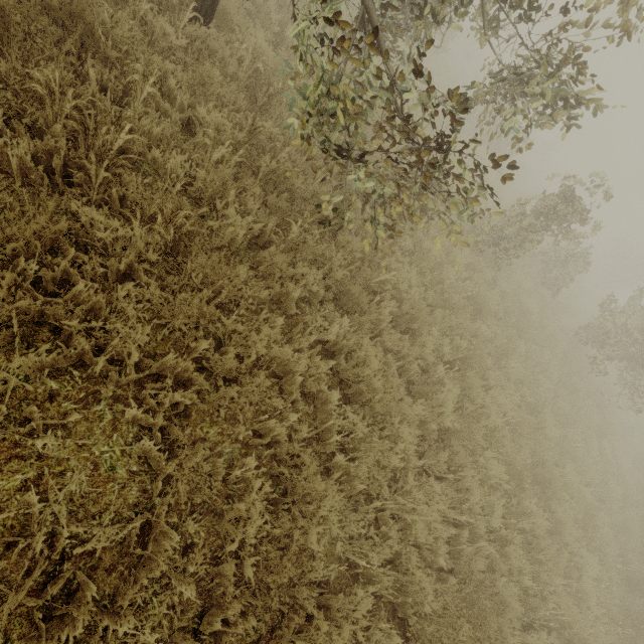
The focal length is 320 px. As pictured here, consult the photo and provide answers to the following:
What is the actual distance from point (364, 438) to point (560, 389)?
8.16 m

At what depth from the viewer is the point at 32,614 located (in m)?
1.92

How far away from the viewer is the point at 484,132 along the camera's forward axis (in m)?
16.5

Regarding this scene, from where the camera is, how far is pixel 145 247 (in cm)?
281

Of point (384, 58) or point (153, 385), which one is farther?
point (384, 58)

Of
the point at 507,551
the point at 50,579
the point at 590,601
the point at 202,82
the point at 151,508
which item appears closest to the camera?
the point at 50,579

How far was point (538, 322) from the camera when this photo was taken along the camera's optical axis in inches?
432

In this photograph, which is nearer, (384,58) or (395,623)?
(384,58)

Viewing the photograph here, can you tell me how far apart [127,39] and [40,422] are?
3.93 meters

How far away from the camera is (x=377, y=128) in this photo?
3.58 metres

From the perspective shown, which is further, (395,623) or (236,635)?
(395,623)

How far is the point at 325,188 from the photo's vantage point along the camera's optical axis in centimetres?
497

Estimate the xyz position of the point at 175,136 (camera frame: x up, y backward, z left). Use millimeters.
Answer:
(2351, -4078, 1854)

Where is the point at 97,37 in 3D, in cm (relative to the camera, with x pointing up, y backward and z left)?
(284, -322, 225)

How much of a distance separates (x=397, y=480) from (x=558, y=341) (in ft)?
32.9

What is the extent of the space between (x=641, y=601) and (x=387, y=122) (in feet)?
37.7

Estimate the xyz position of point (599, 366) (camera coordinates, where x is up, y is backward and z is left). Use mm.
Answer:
(-1420, -10211, -8791)

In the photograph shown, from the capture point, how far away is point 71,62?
3324 mm

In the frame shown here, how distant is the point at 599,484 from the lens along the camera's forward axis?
8.48m

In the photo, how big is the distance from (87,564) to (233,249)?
9.91 ft

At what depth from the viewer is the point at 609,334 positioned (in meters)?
10.0

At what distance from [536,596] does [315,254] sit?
630 cm

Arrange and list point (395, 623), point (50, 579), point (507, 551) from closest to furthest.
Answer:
point (50, 579) < point (395, 623) < point (507, 551)
